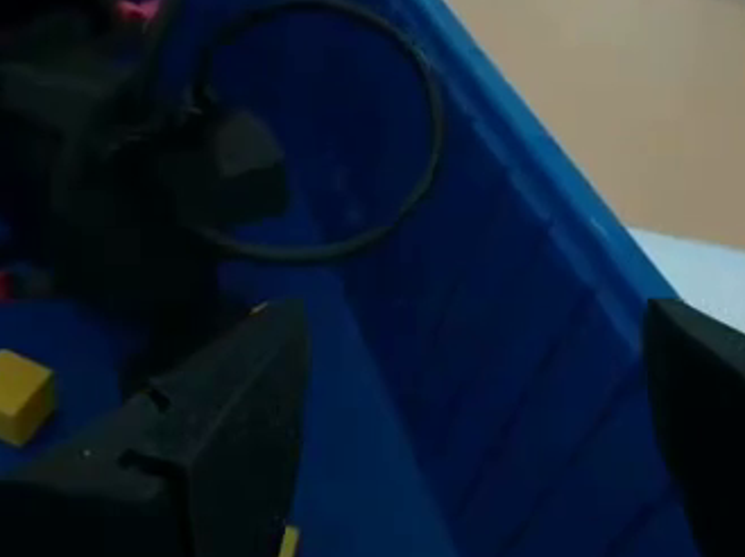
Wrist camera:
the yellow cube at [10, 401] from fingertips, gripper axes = left by 200 mm; down by 158 mm; forward by 199 mm
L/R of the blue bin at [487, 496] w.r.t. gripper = right
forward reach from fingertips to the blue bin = 169 mm
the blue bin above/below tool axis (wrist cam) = down by 187 mm
